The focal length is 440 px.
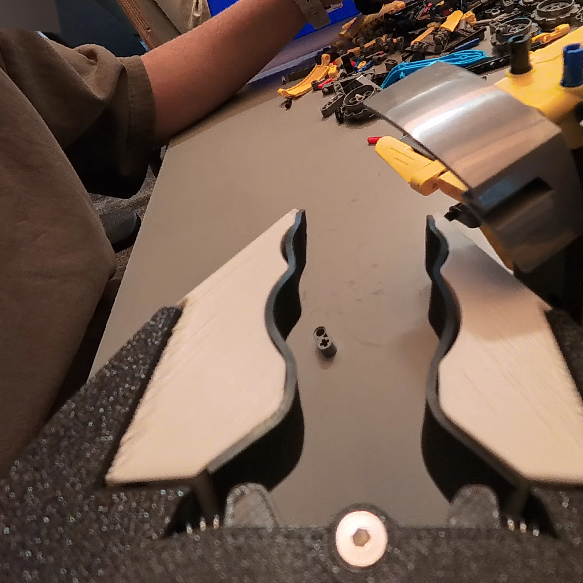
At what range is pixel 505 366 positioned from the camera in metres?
0.075

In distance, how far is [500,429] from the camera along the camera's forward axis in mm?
66

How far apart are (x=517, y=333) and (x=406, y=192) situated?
0.218 meters

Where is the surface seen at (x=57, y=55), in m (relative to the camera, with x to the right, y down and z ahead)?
(-0.207, -0.219, 0.434)

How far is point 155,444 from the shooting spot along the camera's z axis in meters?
0.073

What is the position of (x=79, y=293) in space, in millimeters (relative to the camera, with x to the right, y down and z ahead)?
(-143, -1, 347)

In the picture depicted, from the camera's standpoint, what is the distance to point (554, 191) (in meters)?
0.081

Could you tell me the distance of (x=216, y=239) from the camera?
1.124ft

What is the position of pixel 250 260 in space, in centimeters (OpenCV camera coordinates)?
(-0.9, -0.8, 11.2)

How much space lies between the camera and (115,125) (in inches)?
19.18

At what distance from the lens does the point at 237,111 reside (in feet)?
1.641

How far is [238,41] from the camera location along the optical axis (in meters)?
0.488

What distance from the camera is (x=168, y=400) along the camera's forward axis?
0.080 m
